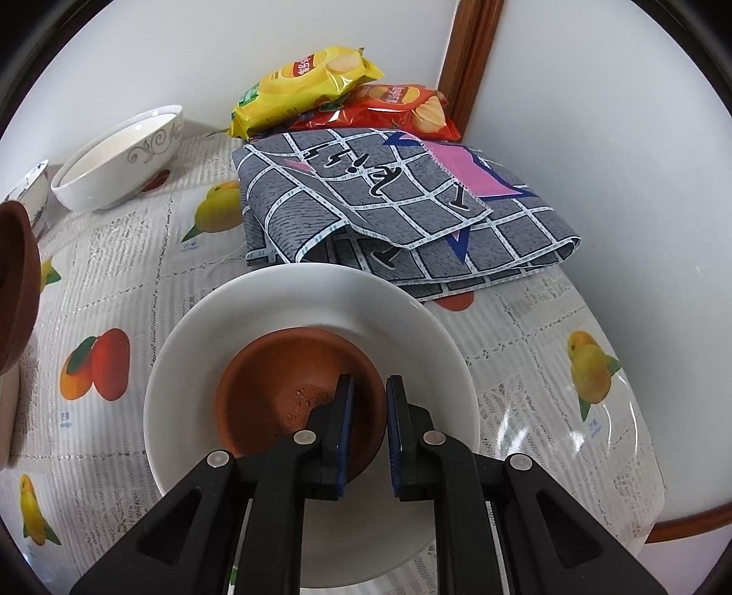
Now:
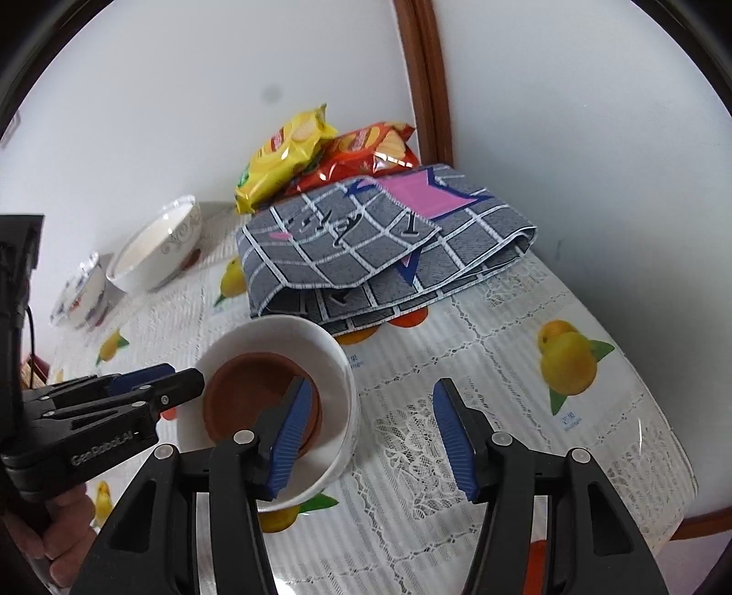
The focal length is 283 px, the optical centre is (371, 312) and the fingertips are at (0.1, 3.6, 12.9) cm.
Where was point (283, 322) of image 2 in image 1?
[341, 277]
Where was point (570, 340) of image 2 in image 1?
[592, 352]
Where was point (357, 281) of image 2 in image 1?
[411, 243]
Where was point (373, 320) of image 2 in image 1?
[420, 295]
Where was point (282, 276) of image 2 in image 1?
[337, 210]
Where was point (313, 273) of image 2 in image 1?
[359, 219]
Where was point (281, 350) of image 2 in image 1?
[332, 313]
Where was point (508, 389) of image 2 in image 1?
[548, 392]
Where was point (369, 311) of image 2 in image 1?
[421, 283]
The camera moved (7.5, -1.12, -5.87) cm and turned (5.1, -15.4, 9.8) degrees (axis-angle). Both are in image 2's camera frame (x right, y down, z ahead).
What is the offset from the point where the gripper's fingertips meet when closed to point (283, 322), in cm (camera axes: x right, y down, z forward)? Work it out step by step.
Same point in image 1: (341, 277)
Lens distortion: small
Corrected for the turn = (341, 277) rotated by (-5.1, 15.4, -9.8) degrees = (414, 301)
Shift in x = 414 - 283 = 131 px
Pixels from centre = 414 - 371 = 43 px
Depth = (focal length * move right - pixels from centre * move ahead) / shift = (283 * 7.5 - 43 * (-5.87)) / 131 = (2122.5 - (-252.41)) / 131 = 2374.91 / 131 = 18.1 cm
Right of the camera ≈ -5.8 cm
Down from the camera ≈ 0.7 cm
Offset = (right, down, depth) - fingertips = (-5.8, 0.7, 18.1) - (0.1, 3.6, 12.9) = (-5.9, -2.9, 5.2) cm
Between the fingers? no
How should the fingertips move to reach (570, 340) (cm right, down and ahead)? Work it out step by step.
Same point in image 1: (592, 352)
Lens distortion: too large to triangulate
Depth ≈ 18.5 cm
Right of the camera ≈ 15.9 cm
Down from the camera ≈ 2.2 cm
Offset = (right, down, depth) - fingertips = (15.9, 2.2, 18.5) - (0.1, 3.6, 12.9) = (15.8, -1.4, 5.6) cm
Between the fingers? no
